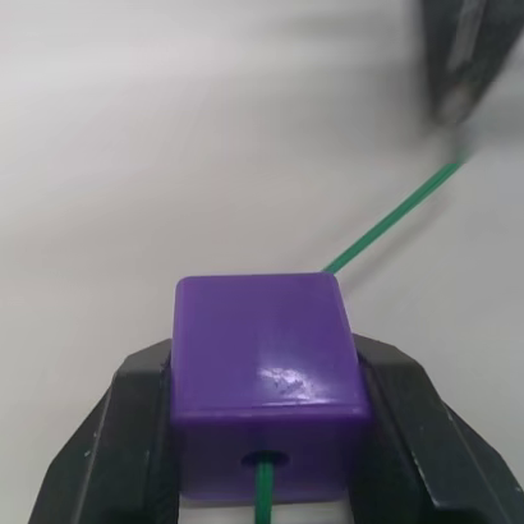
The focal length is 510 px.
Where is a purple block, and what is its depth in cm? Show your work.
Location: (266, 377)
Endpoints: (172, 389), (363, 386)
Span in the image = √((363 − 172)² + (389 − 386)²) = 191 px
True span ≈ 2.8 cm
Distance from the camera = focal length × true span / span in the image = 510 × 2.8 / 191 = 7.5 cm
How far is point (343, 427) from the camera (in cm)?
7.1
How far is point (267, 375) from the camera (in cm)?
7.5
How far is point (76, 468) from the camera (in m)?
0.063
